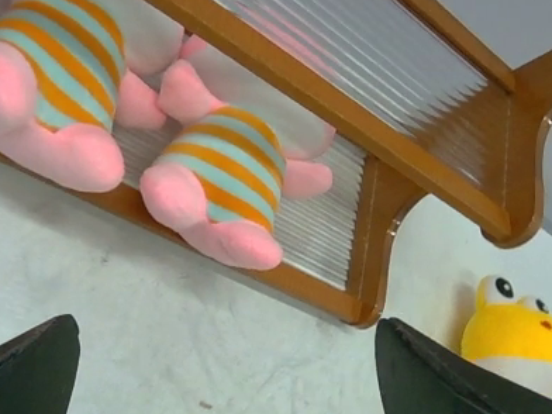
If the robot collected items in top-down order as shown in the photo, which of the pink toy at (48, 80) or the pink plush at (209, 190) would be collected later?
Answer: the pink plush
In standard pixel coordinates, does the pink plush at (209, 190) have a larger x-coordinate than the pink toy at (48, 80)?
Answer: yes
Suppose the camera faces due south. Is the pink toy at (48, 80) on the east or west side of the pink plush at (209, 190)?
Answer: east
